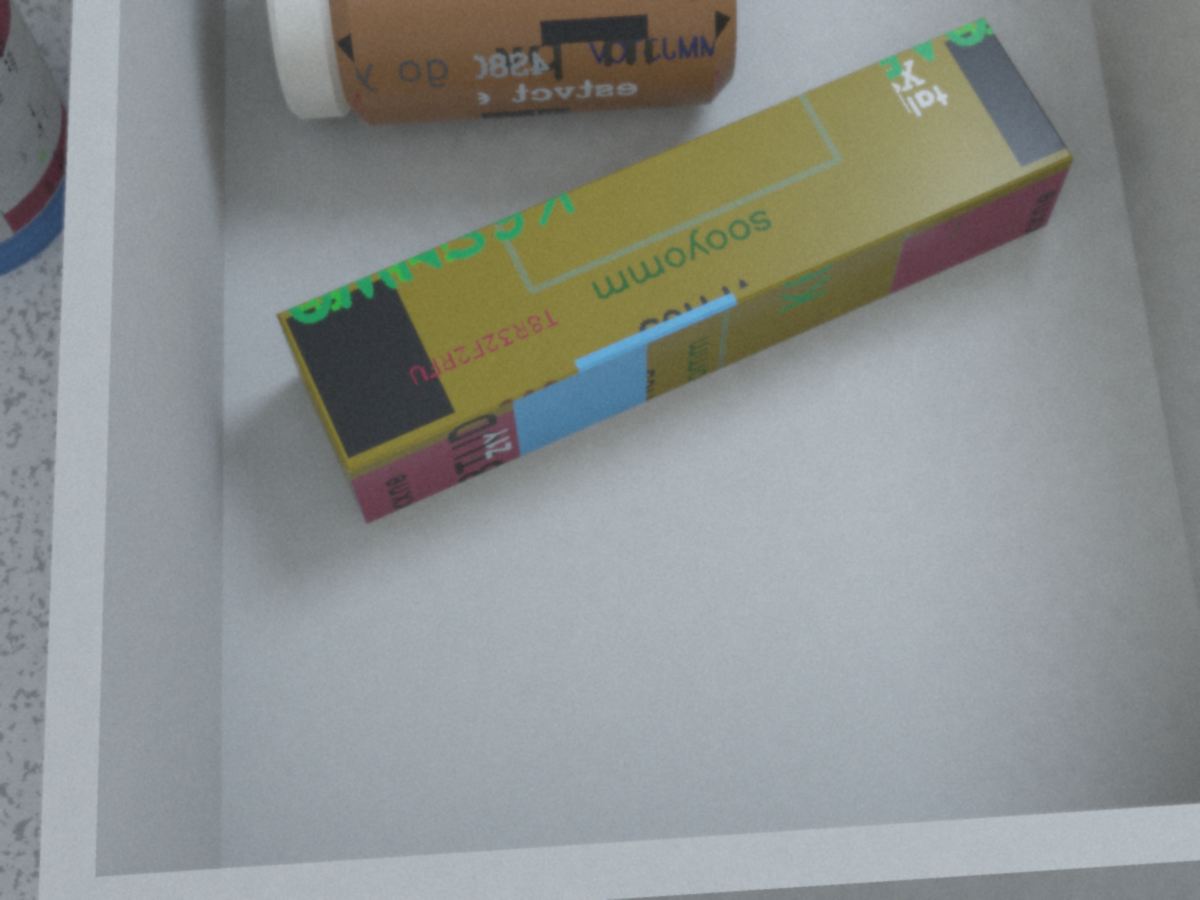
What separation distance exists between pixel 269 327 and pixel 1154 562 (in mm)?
233

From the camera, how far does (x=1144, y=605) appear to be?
498 millimetres

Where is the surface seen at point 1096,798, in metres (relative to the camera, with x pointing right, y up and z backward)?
(0.118, -0.083, -0.480)

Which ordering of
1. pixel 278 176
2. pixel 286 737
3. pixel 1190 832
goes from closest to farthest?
1. pixel 1190 832
2. pixel 286 737
3. pixel 278 176

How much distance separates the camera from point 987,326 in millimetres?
526

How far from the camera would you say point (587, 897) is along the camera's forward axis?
0.358 metres

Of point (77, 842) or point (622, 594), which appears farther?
point (622, 594)

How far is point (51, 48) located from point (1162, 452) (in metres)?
0.321

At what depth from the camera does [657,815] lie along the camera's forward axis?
480mm

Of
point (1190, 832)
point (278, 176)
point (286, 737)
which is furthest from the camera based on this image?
point (278, 176)

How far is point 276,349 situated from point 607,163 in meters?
0.102

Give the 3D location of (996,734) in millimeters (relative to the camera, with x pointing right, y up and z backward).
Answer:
(95, -68, -486)

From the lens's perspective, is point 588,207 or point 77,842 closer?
point 77,842

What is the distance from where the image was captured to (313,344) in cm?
48.6

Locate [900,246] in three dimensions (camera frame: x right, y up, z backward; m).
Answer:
(0.075, 0.051, -0.503)

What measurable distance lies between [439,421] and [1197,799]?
0.201 metres

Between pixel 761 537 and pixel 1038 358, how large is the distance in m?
0.088

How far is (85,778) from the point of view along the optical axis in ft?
1.205

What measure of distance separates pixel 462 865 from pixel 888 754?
0.511 feet

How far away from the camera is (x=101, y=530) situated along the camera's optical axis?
385 millimetres

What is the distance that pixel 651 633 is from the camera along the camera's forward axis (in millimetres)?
497

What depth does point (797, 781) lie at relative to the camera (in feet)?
1.584
